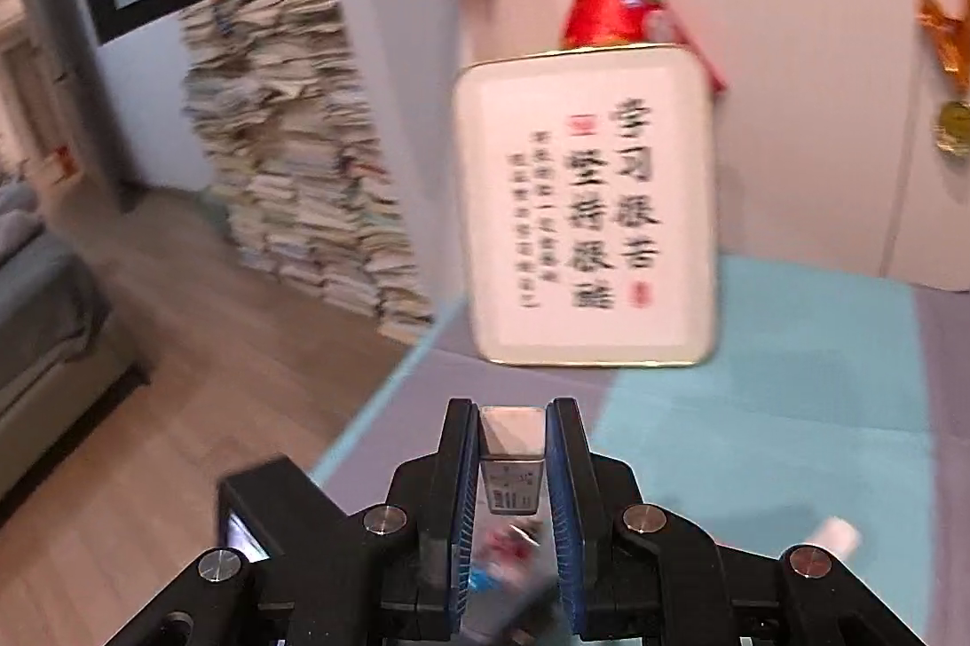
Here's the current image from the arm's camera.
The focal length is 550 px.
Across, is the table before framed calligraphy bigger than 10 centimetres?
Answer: Yes
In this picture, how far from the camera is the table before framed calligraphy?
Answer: 40.8 centimetres
